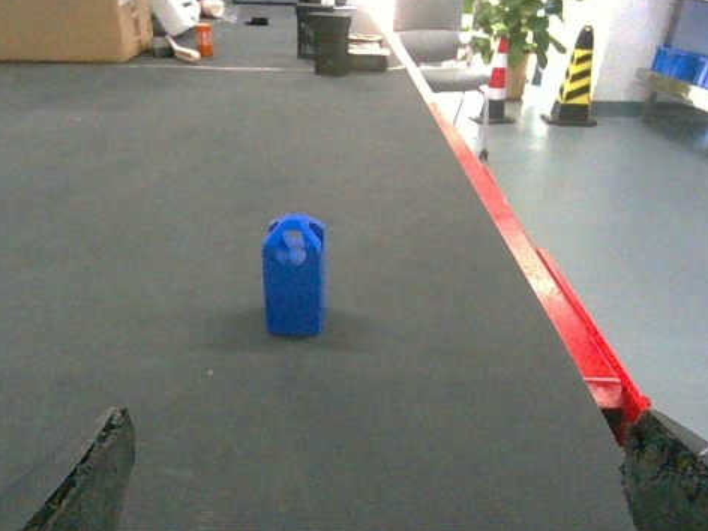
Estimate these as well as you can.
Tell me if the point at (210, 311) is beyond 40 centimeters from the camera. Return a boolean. True
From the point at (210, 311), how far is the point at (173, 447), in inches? 6.6 inches
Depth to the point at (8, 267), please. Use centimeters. 58.3 centimeters
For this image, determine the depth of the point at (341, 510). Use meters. 0.343 meters
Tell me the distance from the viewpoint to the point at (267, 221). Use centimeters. 71.0 centimeters
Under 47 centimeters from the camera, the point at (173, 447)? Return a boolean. True
